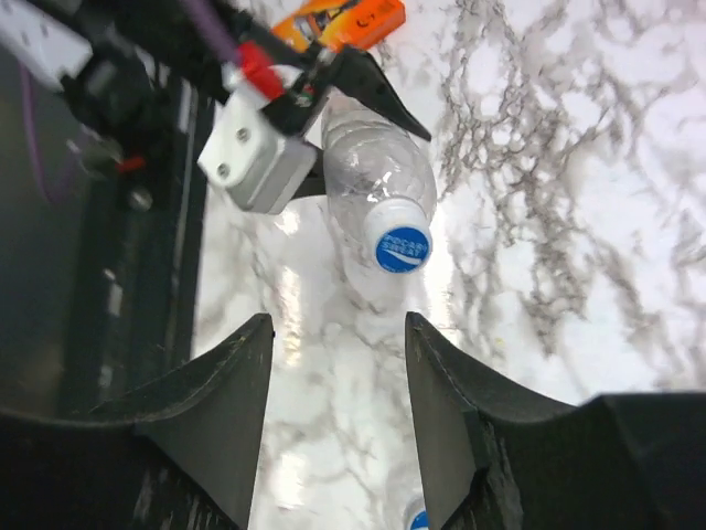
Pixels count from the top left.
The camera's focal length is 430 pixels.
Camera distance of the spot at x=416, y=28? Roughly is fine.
57 cm
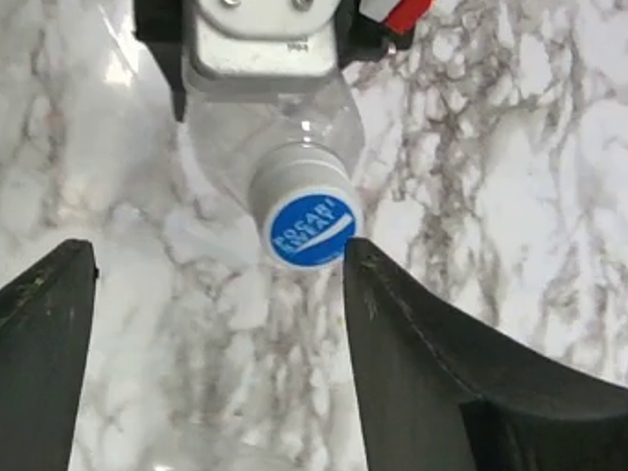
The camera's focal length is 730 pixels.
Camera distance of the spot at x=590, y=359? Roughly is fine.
65 cm
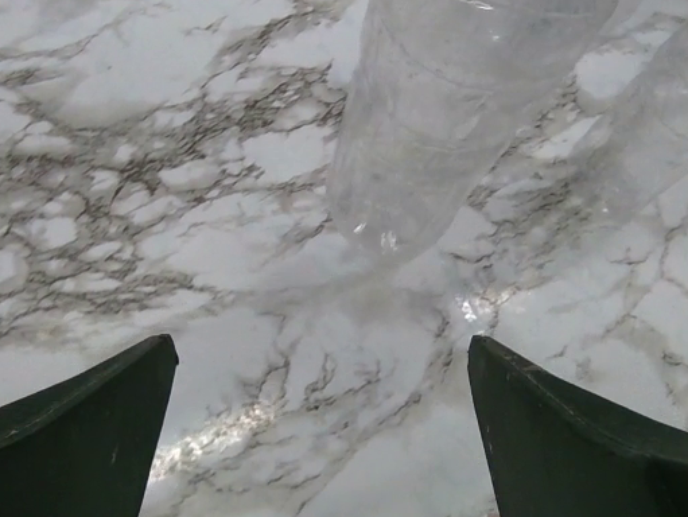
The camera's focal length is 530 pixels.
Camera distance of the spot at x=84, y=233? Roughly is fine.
34 cm
